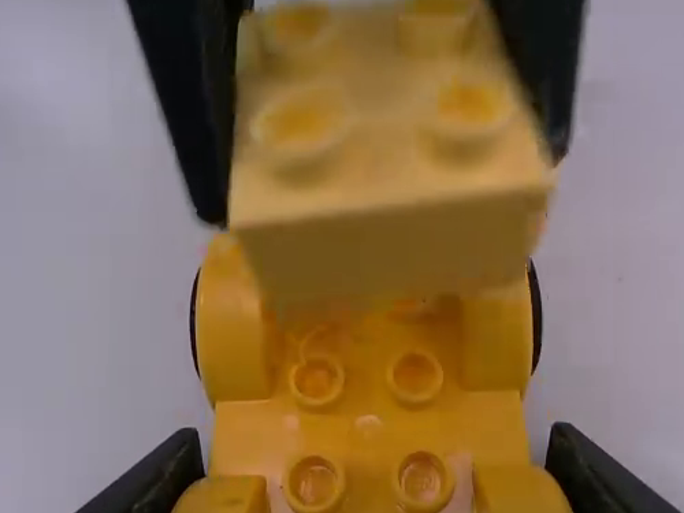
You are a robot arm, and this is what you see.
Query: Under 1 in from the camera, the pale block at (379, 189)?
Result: no
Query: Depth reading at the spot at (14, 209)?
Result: 6.0 in
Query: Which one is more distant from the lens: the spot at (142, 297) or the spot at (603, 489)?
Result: the spot at (142, 297)
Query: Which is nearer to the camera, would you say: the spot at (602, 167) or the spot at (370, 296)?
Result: the spot at (370, 296)
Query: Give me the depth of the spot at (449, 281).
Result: 2.6 in
